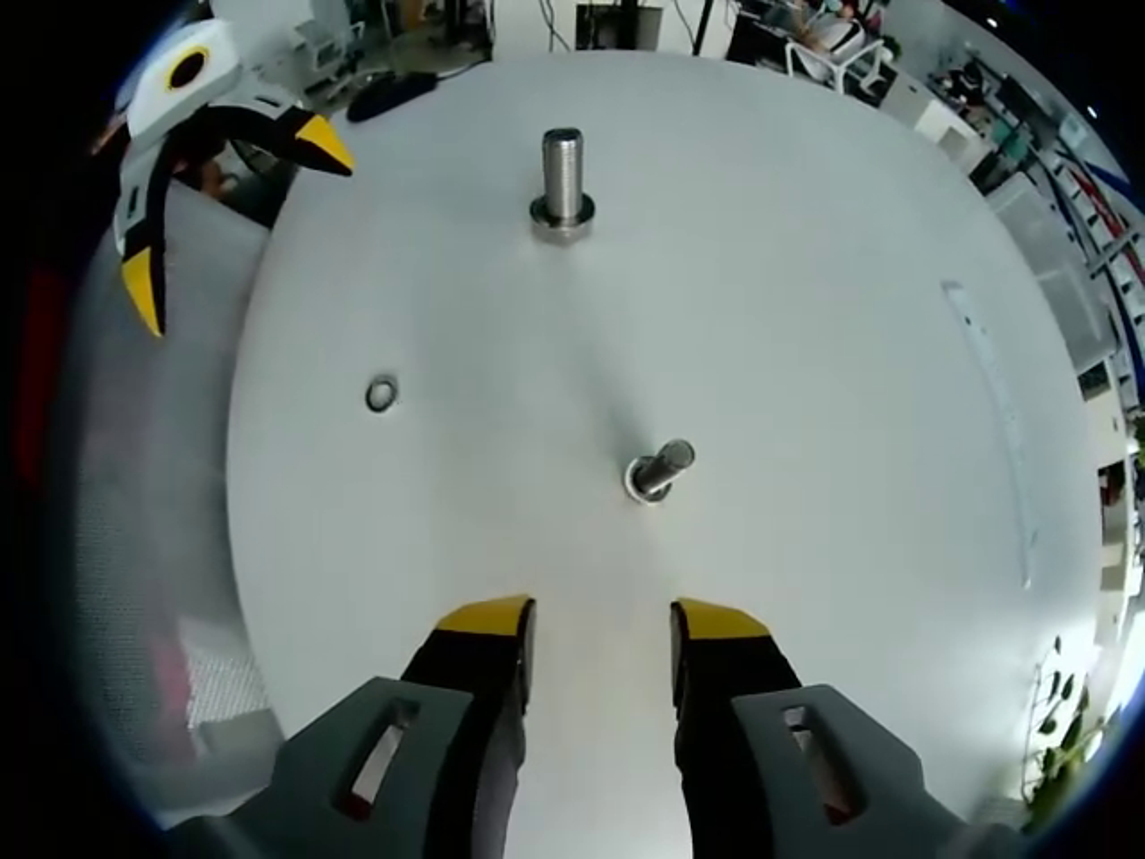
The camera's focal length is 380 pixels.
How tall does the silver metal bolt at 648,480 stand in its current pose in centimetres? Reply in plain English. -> The silver metal bolt at 648,480 rises 6 centimeters from the tabletop.
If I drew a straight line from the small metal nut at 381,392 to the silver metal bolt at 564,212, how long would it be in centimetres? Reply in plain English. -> The silver metal bolt at 564,212 lies at a distance from the small metal nut at 381,392 of about 13 centimeters.
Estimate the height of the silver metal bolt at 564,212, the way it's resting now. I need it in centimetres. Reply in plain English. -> The silver metal bolt at 564,212 stands 7 centimeters high.
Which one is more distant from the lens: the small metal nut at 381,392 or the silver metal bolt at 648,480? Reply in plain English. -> Of the small metal nut at 381,392 and the silver metal bolt at 648,480, the one with the larger depth is the small metal nut.
